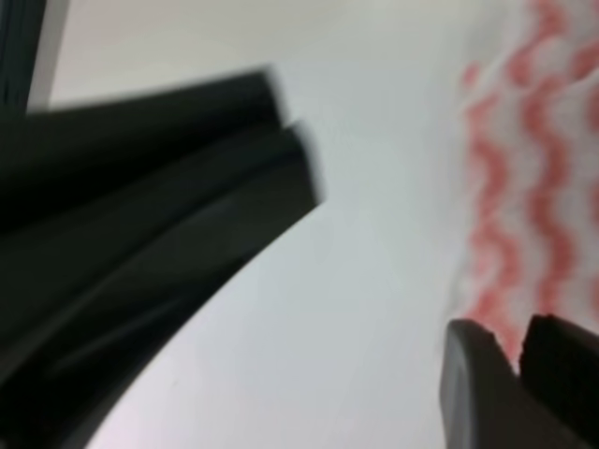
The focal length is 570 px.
I'd like the distance from the camera to the point at 26,15. Use m. Digits only.
Answer: 0.267
does the point at 334,33 sit further than 0.1 m away from the lens
Answer: yes
Which is farther away in this picture, the point at 440,94 or the point at 274,65?
Answer: point at 274,65
From the camera's point of view, which is nearer: the point at 97,47 or the point at 353,326?
Answer: point at 353,326
